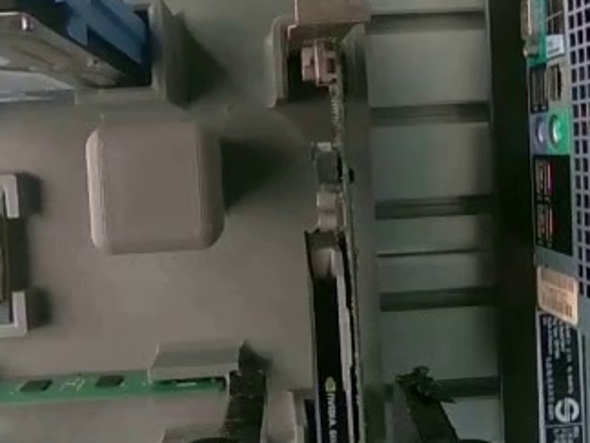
The z-distance from the camera to pixel column 221, row 341 is 31 centimeters.
With the gpu located at column 335, row 432 set to zero depth, pixel column 42, row 432 sits at 7 centimeters.
Measured from the camera, pixel column 439, row 192 is 31 centimeters away.
